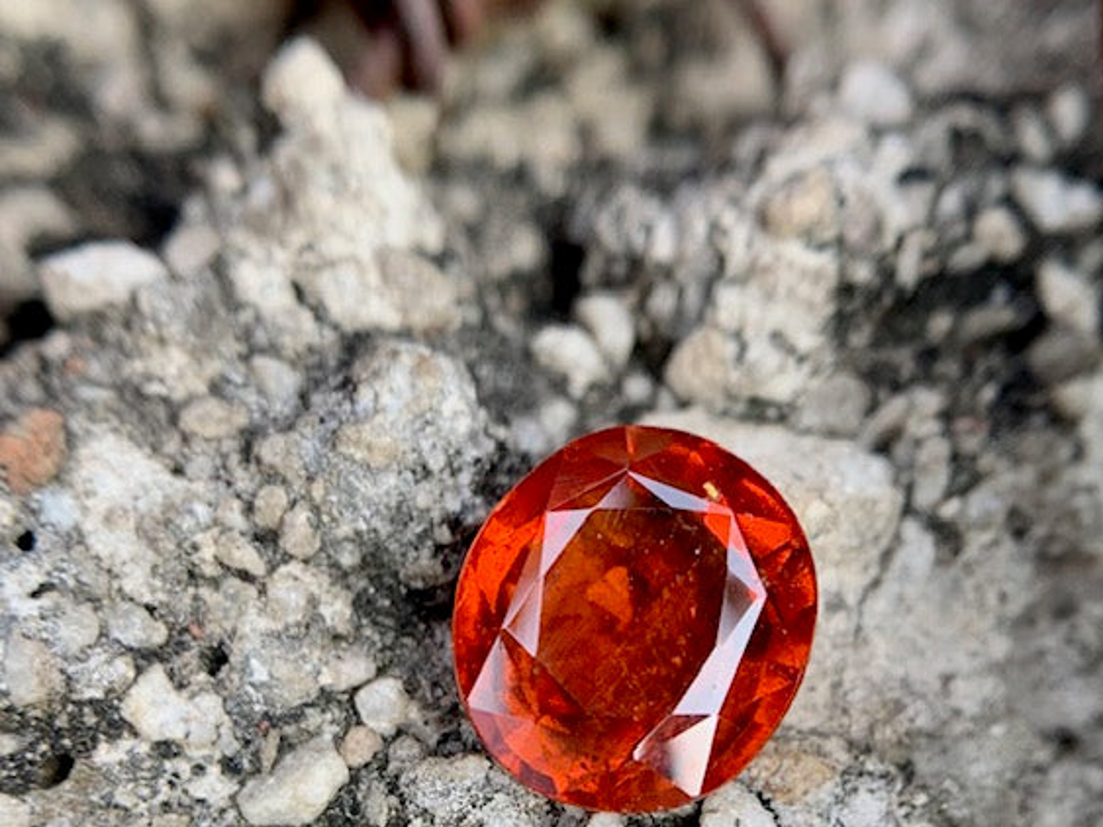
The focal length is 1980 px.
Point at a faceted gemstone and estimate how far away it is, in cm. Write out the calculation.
Location: (633, 620)
Opposite edges: (551, 796), (716, 447)
Size in pixels = √((716 − 551)² + (796 − 447)²) = 386 px
Physical size ≈ 1.0 cm
Distance from the camera = focal length × physical size / size in pixels = 1980 × 1.0 / 386 = 5.1 cm
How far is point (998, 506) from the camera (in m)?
0.058
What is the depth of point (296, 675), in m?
0.055
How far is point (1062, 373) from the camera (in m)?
0.059
